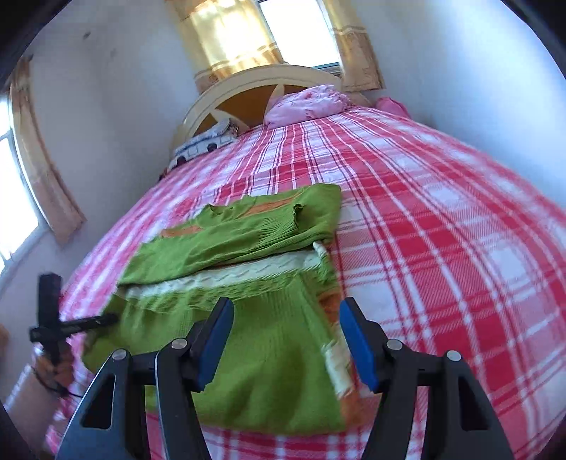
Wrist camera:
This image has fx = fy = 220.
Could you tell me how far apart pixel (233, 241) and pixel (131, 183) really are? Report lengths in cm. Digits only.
216
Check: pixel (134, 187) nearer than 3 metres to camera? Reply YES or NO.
YES
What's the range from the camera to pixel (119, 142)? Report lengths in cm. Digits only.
157
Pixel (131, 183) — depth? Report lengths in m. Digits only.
1.74
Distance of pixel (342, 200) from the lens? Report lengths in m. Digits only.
0.35
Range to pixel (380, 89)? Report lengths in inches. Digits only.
54
